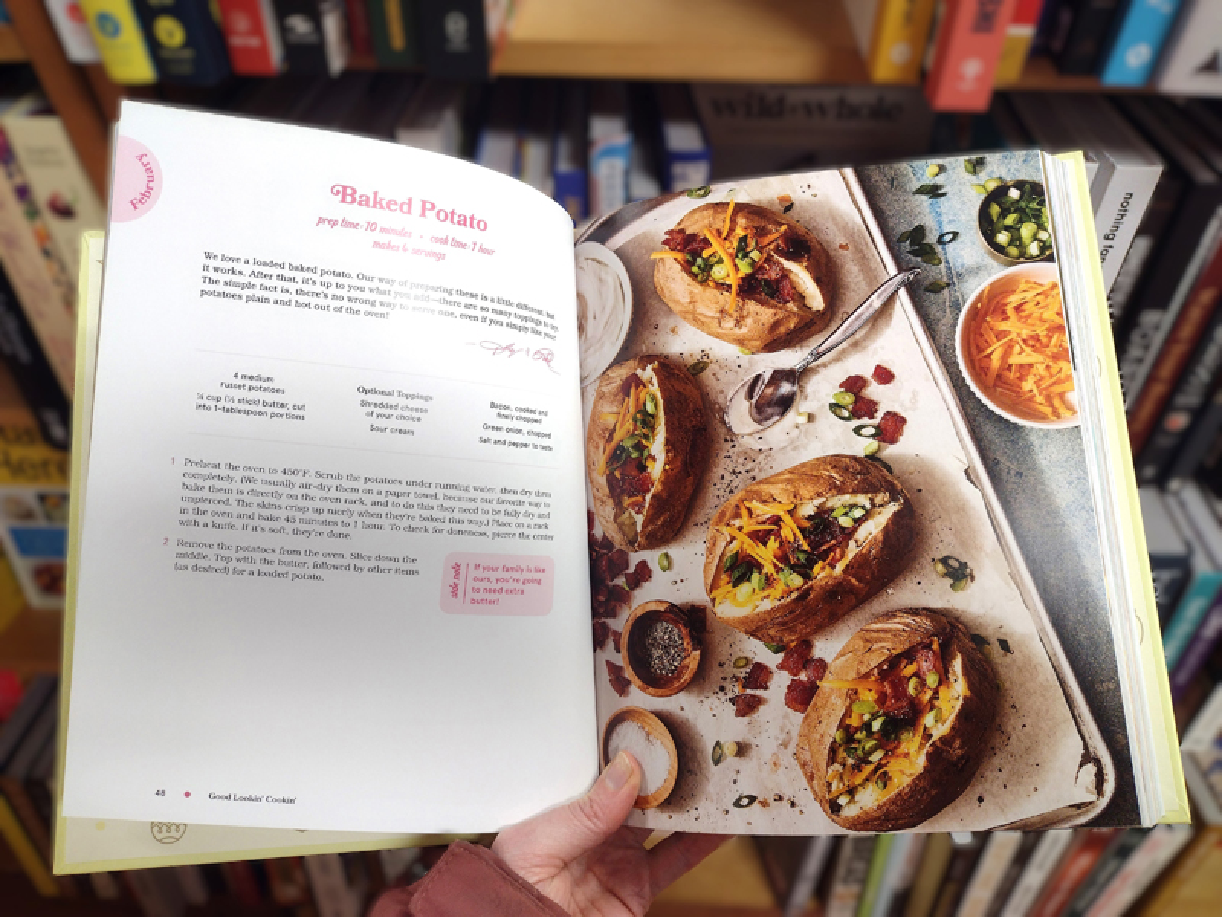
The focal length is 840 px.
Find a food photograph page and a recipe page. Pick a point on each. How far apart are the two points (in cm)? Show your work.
Food photograph page: at (846, 509), depth ≈ 30.5 cm
Recipe page: at (332, 494), depth ≈ 29.7 cm
Difference in the image plane ≈ 18.4 cm
Depth difference = 30.5 - 29.7 = 0.8 cm
Distance = sqrt(difference in the image plane^2 + depth difference^2) = sqrt(18.4^2 + 0.8^2) = 18.4 cm
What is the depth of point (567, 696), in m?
0.322
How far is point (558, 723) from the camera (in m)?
0.319
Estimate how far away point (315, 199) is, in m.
0.306
